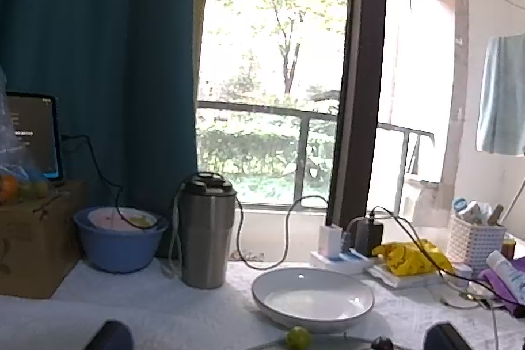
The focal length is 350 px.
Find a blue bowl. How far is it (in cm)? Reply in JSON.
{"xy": [112, 251], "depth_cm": 50.2}
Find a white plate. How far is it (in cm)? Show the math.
Pixel: (320, 300)
Edges: (251, 287), (368, 311)
Apparent size = √((368 - 251)² + (311 - 287)²) = 119 px
True size ≈ 17.2 cm
Distance from the camera = focal length × true size / apparent size = 350 × 17.2 / 119 = 50.6 cm
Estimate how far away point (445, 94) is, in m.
2.005
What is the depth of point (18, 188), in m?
0.380
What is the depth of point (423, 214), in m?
2.277
